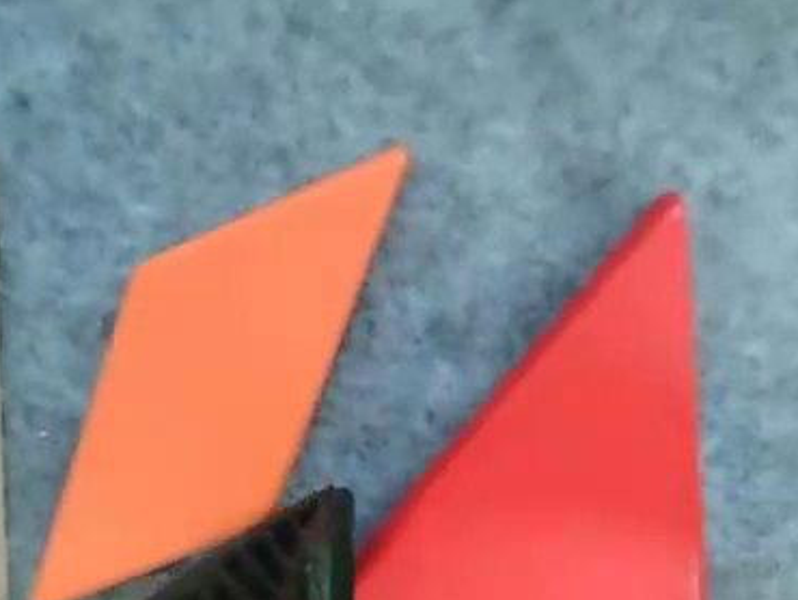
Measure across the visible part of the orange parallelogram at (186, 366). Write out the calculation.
Physical span ≈ 2.6 cm
Edges: (110, 338), (314, 415)
Span in the image = √((314 - 110)² + (415 - 338)²) = 218 px
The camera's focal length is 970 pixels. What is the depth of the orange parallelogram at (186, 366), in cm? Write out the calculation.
Depth = focal length · physical span / span in the image = 970 · 2.6 / 218 = 11.6 cm
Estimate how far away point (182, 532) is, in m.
0.120
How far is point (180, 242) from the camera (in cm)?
12.0
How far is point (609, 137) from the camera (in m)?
0.115
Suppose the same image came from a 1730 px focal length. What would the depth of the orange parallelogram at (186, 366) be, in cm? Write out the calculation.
Depth = focal length · physical span / span in the image = 1730 · 2.6 / 218 = 20.6 cm
